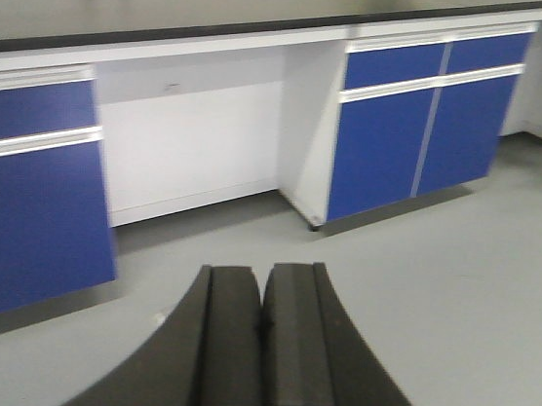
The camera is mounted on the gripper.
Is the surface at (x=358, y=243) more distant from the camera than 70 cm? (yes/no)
Yes
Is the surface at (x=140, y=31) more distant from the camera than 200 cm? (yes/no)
No
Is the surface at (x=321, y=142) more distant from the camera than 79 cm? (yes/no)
Yes
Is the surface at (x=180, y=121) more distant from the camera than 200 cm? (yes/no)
No
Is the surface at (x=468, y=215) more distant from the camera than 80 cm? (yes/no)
Yes
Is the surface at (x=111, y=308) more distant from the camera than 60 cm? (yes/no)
Yes
